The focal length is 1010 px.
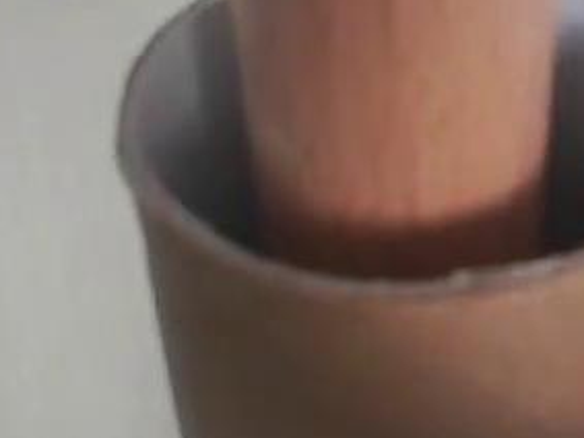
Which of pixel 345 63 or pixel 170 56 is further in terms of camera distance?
pixel 170 56

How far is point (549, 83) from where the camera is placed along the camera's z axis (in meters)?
0.078

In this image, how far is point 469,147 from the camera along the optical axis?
7.3cm

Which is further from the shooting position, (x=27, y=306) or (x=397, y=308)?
(x=27, y=306)

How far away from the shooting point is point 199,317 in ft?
0.259

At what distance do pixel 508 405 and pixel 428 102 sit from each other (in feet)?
0.077

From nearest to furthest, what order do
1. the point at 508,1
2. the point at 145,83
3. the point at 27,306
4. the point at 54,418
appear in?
the point at 508,1 < the point at 145,83 < the point at 54,418 < the point at 27,306

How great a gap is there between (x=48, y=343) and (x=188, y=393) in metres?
0.358

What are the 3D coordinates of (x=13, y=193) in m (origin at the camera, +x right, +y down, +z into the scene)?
(-0.136, -0.013, 0.515)

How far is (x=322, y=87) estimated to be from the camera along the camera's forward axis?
0.071 meters

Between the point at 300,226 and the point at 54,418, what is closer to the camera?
the point at 300,226

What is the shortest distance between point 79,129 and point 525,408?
498 mm

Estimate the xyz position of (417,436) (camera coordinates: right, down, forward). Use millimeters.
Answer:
(9, 16, 77)

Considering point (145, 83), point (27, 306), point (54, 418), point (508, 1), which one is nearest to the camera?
point (508, 1)

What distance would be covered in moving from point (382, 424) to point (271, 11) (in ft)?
0.103

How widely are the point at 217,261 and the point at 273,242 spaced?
1.4 centimetres

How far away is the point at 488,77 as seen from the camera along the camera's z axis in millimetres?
70

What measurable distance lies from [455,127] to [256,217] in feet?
0.076

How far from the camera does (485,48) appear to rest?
6.9 centimetres

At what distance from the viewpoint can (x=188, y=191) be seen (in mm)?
85

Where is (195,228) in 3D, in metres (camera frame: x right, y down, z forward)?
(-0.007, 0.001, 0.075)

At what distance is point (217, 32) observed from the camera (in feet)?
0.305

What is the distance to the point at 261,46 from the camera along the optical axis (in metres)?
0.073
